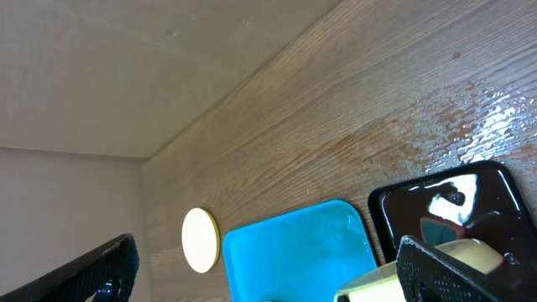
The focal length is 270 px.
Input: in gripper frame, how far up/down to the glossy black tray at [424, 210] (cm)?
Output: It's 18.5 centimeters down in the gripper's frame.
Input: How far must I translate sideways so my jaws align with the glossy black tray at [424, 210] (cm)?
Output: 24.1 centimeters right, more or less.
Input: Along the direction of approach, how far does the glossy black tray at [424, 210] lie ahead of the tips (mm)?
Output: About 269 millimeters along the axis.
